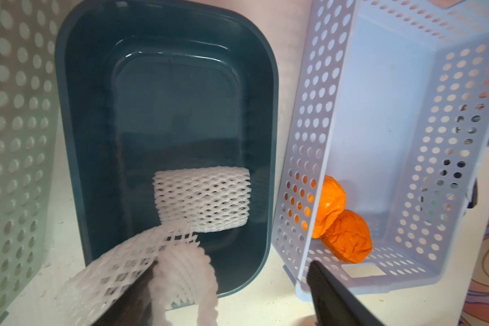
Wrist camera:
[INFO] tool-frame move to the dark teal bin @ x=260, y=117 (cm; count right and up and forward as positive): (2.6, 4.2, 13.3)
